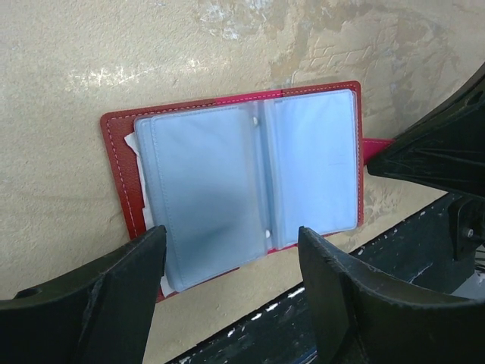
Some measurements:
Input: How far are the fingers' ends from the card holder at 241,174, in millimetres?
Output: 36 millimetres
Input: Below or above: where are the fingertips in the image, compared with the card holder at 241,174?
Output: below
